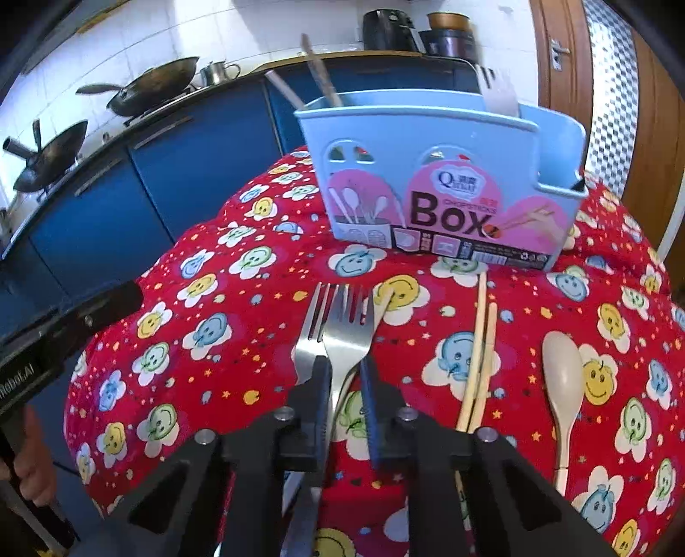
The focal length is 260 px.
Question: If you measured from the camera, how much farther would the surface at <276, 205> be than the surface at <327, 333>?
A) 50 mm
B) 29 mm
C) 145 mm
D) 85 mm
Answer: C)

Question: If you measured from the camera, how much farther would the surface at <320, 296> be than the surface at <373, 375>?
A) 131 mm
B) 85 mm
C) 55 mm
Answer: C)

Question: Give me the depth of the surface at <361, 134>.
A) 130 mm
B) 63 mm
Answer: A)

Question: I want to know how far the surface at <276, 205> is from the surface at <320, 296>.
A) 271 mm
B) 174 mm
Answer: B)

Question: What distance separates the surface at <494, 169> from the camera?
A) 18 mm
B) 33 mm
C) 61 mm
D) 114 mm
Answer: D)

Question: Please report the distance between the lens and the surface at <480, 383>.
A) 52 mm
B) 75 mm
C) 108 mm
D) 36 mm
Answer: C)

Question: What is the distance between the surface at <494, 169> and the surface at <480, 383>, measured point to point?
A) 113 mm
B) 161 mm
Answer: A)

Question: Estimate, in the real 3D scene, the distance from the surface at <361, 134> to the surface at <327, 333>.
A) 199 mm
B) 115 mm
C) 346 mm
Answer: B)

